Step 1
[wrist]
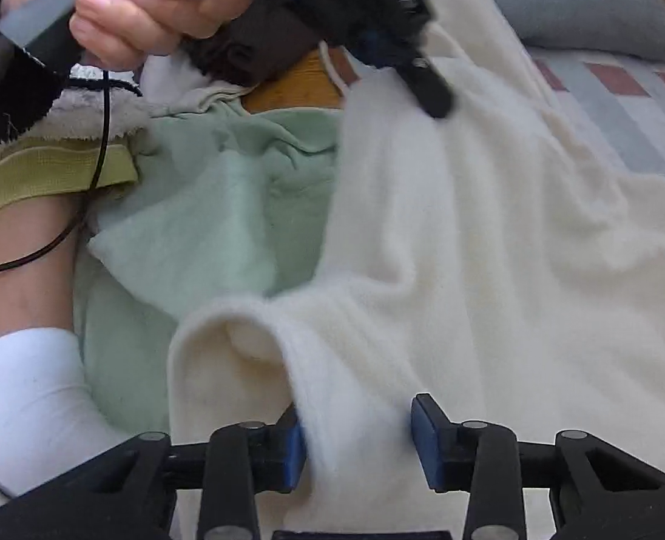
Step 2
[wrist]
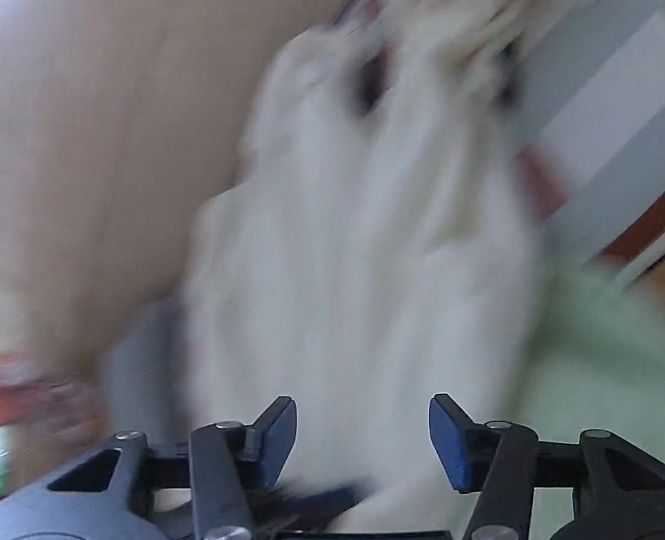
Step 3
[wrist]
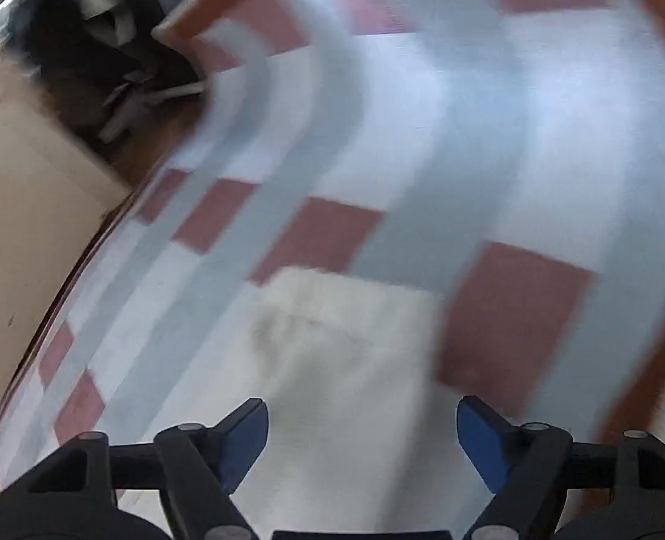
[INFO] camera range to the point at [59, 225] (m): 0.47
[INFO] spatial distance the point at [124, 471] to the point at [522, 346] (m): 0.14
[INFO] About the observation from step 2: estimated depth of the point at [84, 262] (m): 0.84
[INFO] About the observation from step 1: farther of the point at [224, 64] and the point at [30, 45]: point at [224, 64]
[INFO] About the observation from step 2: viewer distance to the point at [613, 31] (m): 0.22
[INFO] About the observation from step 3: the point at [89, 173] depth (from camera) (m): 0.47
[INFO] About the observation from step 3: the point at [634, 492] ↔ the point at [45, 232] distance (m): 0.56
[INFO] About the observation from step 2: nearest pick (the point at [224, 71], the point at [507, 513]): point at [507, 513]
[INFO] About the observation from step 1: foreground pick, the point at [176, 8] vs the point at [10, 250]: point at [176, 8]
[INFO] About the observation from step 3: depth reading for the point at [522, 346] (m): 0.16
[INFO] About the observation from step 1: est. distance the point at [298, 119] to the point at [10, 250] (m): 0.26
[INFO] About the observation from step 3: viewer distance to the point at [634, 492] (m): 0.06
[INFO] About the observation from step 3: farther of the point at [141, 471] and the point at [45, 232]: point at [45, 232]
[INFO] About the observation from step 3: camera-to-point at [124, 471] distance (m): 0.08
